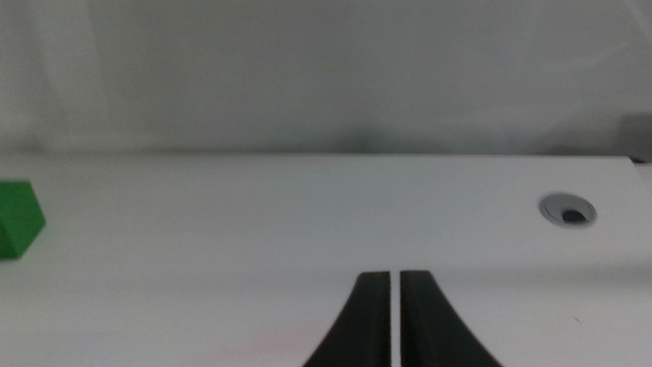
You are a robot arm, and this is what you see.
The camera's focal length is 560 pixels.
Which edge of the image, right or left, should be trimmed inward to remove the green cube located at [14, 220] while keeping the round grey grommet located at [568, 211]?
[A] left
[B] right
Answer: A
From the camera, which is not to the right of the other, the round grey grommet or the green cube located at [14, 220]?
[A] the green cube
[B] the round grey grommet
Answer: A
